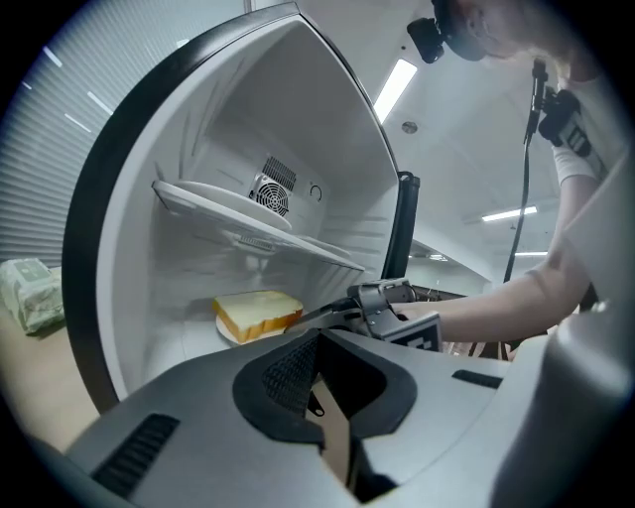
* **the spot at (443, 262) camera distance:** 156.3 in
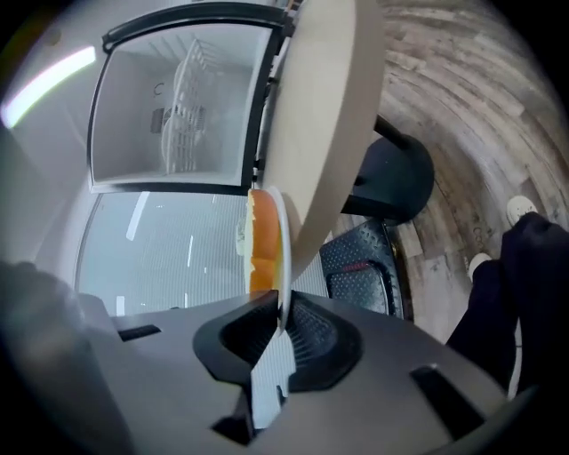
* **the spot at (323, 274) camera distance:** 38.4 in
